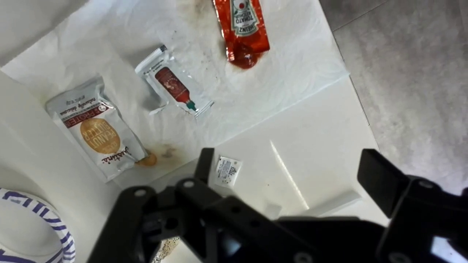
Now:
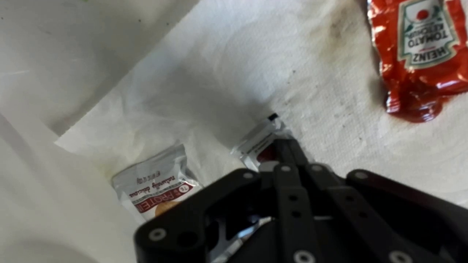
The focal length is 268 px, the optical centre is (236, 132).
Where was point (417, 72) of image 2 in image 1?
[241, 38]
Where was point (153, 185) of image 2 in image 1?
[79, 105]
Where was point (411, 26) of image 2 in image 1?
[236, 11]
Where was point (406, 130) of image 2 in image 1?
[241, 73]
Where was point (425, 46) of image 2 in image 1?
[244, 23]
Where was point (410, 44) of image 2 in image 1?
[237, 21]
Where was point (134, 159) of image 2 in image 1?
[65, 88]
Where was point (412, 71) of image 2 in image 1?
[238, 37]
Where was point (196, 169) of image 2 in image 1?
[112, 96]
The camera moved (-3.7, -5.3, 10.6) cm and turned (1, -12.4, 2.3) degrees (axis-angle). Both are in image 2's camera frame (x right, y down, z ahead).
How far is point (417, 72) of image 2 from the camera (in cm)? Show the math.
Match in image 1: (241, 38)
Lens distortion: small
With the camera's turn undone = (241, 38) rotated by (-1, 12.4, -2.3) degrees = (296, 40)
Disparity in x = 296 - 417 = -121 px
Pixels from centre = 296 - 236 = 60 px
Depth = (focal length * move right - pixels from centre * move ahead) / disparity = (268 * (-3.7) - 60 * 10.6) / (-121) = (-991.6 - 636) / (-121) = -1627.6 / (-121) = 13.5 cm
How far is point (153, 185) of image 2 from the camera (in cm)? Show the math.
Match in image 1: (79, 105)
Lens distortion: small
With the camera's turn undone = (79, 105) rotated by (-1, 12.4, -2.3) degrees = (149, 117)
Disparity in y = 117 - 185 = -68 px
Pixels from centre = 117 - 132 = -15 px
Depth = (focal length * move down - pixels from centre * move ahead) / disparity = (268 * (-5.3) - (-15) * 10.6) / (-68) = (-1420.4 - (-159)) / (-68) = -1261.4 / (-68) = 18.6 cm
